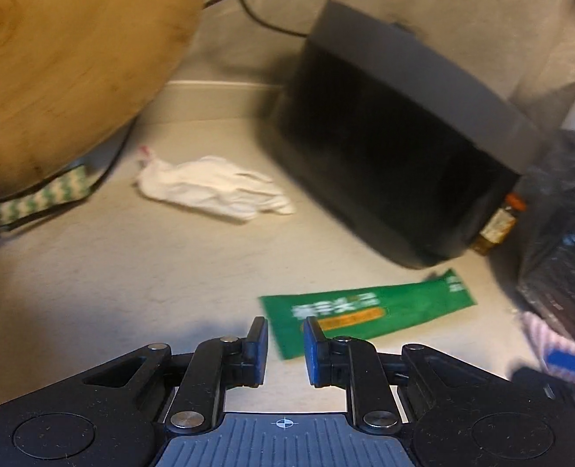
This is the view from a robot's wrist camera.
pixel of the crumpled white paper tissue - <212, 189>
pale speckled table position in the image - <116, 272>
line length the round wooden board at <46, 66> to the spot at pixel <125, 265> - 0.182 m
